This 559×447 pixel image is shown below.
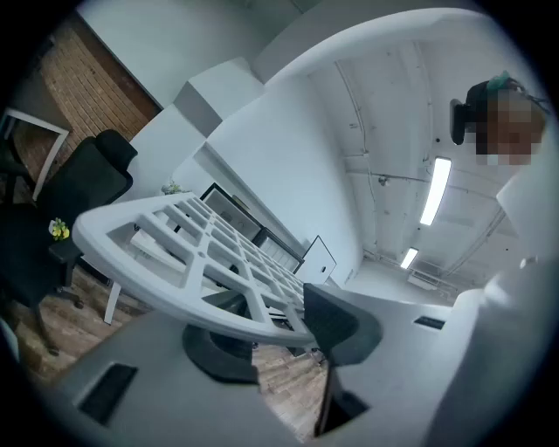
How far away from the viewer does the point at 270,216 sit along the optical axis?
1.521 m

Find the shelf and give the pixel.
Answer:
(175, 236)

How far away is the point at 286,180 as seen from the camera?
4.699 feet

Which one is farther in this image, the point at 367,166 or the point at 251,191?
the point at 367,166

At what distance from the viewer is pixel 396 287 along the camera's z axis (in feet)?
9.643

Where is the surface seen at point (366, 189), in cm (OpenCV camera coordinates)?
(163.6, -63.2, 220.4)

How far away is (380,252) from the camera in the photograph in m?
3.524

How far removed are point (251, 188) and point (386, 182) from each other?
6.293ft

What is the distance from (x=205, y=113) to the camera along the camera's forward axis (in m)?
0.670

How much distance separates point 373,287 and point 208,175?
16.197 feet

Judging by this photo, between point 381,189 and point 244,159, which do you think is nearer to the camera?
point 244,159

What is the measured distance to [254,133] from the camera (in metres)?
1.065

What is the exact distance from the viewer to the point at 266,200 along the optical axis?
4.421ft

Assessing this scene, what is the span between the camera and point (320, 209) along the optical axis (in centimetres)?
193.5

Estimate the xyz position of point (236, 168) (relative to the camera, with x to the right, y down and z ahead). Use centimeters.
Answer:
(-38.3, -46.6, 107.2)

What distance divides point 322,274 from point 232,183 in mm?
2068

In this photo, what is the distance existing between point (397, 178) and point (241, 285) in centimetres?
249.4

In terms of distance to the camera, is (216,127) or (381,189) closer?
(216,127)
